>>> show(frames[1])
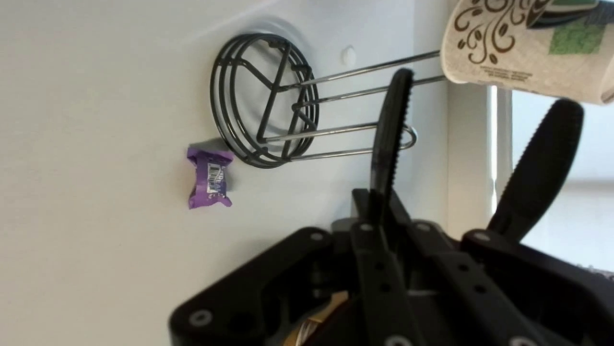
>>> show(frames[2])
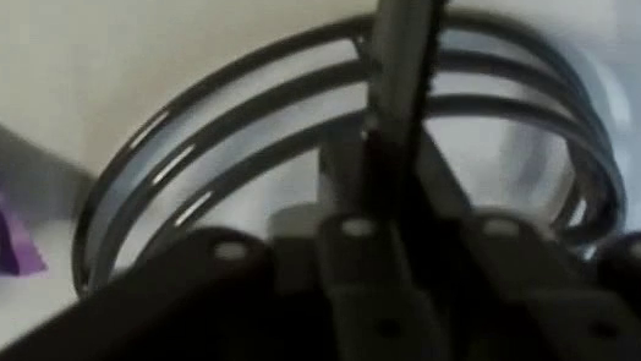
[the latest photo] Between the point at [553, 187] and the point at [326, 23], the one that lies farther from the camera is the point at [553, 187].
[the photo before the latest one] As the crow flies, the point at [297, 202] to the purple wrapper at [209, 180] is 17 cm.
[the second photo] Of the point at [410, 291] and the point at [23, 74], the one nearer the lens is the point at [410, 291].
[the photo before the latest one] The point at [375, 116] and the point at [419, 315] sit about 63 cm from each other.
